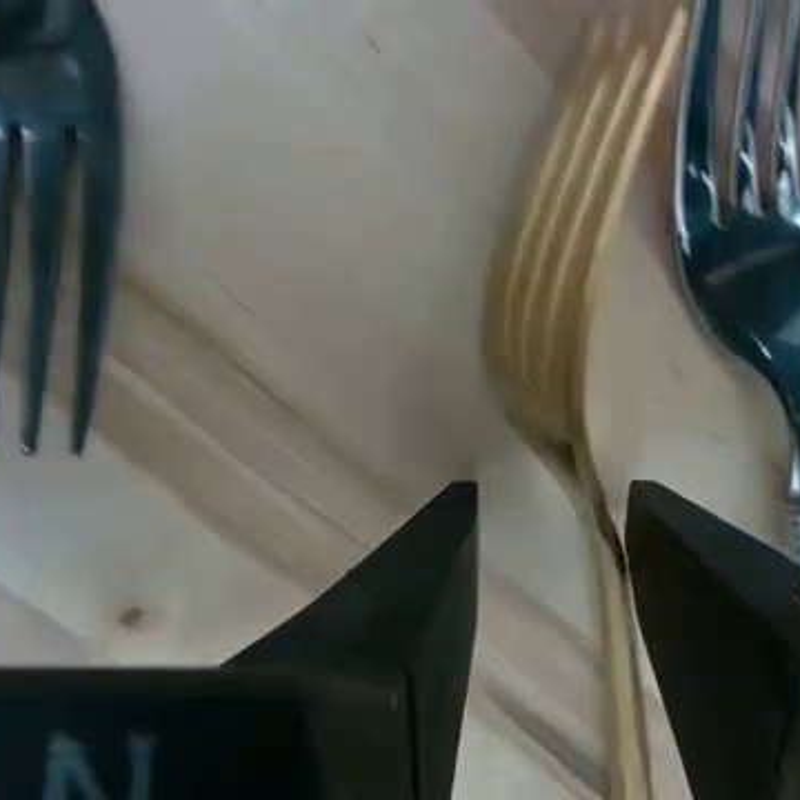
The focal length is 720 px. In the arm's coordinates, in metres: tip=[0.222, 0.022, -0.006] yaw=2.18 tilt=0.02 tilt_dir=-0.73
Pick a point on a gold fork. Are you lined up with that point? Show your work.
Gold fork: pixel (561, 334)
Going straight down, the gripper lands at: (573, 505)
Offset right in the image ≈ -0.003 m
Offset up in the image ≈ 0.029 m
Image right, in the arm's axes = (cos(yaw), sin(yaw)) = (cos(2.18), sin(2.18)) = (-0.572, 0.820)
Image up, in the arm's axes = (-sin(yaw), cos(yaw)) = (-0.820, -0.572)
Move = offset right * image right + offset up * image up = -0.003 * (-0.572, 0.820) + 0.029 * (-0.820, -0.572) = (-0.022, -0.019) m
Goal = tip + move = (0.222, 0.022) + (-0.022, -0.019) = (0.200, 0.003) m
Length of the move = sqrt((-0.022)^2 + (-0.019)^2) = 0.029 m
Lined up (within 0.02 m)? 0.029 >= 0.02, so no
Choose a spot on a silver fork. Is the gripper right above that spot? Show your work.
Silver fork: pixel (765, 247)
Going straight down, the gripper lands at: (573, 505)
Offset right in the image ≈ 0.024 m
Offset up in the image ≈ 0.040 m
Image right, in the arm's axes = (cos(yaw), sin(yaw)) = (cos(2.18), sin(2.18)) = (-0.572, 0.820)
Image up, in the arm's axes = (-sin(yaw), cos(yaw)) = (-0.820, -0.572)
Move = offset right * image right + offset up * image up = 0.024 * (-0.572, 0.820) + 0.040 * (-0.820, -0.572) = (-0.047, -0.003) m
Goal = tip + move = (0.222, 0.022) + (-0.047, -0.003) = (0.175, 0.019) m
Length of the move = sqrt((-0.047)^2 + (-0.003)^2) = 0.047 m
Lined up (within 0.02 m)? 0.047 >= 0.02, so no
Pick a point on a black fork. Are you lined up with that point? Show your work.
Black fork: pixel (5, 203)
Going straight down, the gripper lands at: (573, 505)
Offset right in the image ≈ -0.078 m
Offset up in the image ≈ 0.046 m
Image right, in the arm's axes = (cos(yaw), sin(yaw)) = (cos(2.18), sin(2.18)) = (-0.572, 0.820)
Image up, in the arm's axes = (-sin(yaw), cos(yaw)) = (-0.820, -0.572)
Move = offset right * image right + offset up * image up = -0.078 * (-0.572, 0.820) + 0.046 * (-0.820, -0.572) = (0.007, -0.090) m
Goal = tip + move = (0.222, 0.022) + (0.007, -0.090) = (0.229, -0.068) m
Length of the move = sqrt(0.007^2 + (-0.090)^2) = 0.090 m
Lined up (within 0.02 m)? 0.090 >= 0.02, so no
